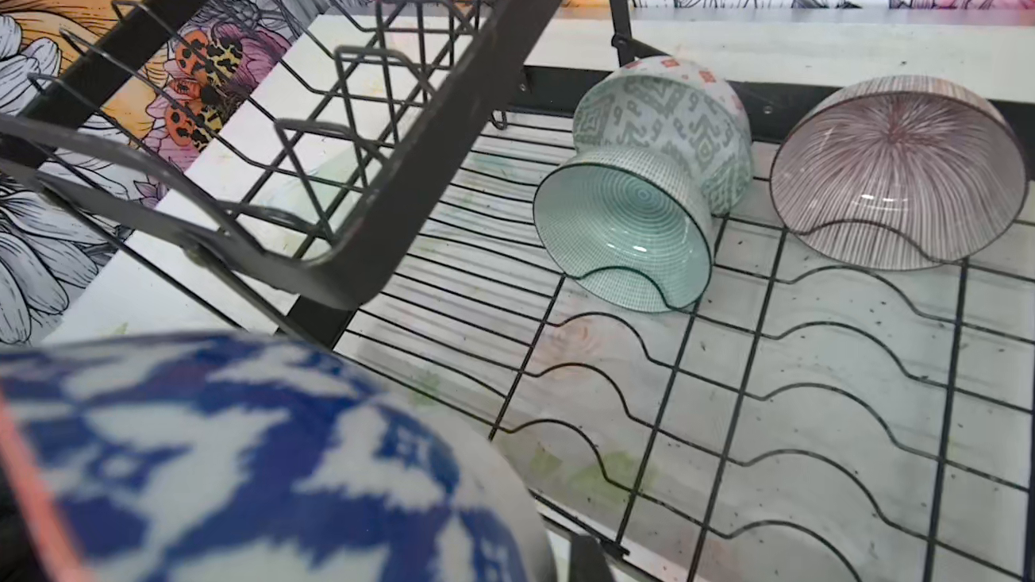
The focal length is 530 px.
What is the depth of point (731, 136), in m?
0.310
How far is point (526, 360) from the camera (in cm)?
34.6
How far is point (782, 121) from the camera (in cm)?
35.2
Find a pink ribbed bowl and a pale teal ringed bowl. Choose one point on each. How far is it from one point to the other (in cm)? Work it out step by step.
Pink ribbed bowl: at (897, 181), depth: about 32.1 cm
Pale teal ringed bowl: at (654, 250), depth: about 35.1 cm
Gap across the image: about 14.4 cm
Depth gap = 35.1 - 32.1 = 3.0 cm
Distance = sqrt(gap across the image^2 + depth gap^2) = sqrt(14.4^2 + 3.0^2) = 14.7 cm
